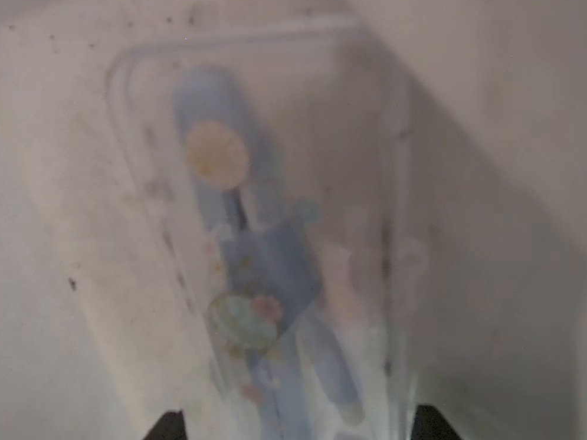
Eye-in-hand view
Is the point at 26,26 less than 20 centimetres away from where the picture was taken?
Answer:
Yes
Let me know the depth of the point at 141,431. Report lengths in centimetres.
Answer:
It's 14.8 centimetres away.
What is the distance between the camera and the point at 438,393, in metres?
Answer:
Approximately 0.094 metres.
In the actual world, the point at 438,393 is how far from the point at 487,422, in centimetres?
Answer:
~1.1 centimetres
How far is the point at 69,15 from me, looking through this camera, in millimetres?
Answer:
Somewhere near 85 millimetres.
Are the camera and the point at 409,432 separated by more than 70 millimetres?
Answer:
Yes
